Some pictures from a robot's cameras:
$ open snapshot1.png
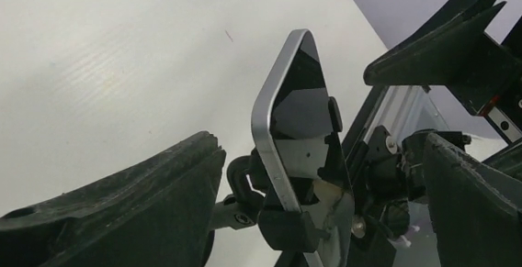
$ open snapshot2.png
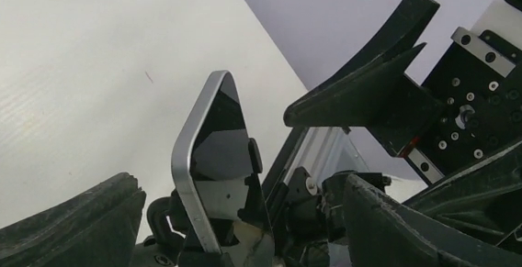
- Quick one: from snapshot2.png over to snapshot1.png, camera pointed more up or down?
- Down
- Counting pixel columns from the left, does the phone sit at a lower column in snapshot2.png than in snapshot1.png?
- Yes
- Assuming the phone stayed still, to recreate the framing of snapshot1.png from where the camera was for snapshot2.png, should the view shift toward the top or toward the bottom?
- Toward the bottom
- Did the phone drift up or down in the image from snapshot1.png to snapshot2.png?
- Down
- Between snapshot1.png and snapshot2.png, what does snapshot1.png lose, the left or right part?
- Right
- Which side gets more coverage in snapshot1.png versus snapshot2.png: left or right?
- Left
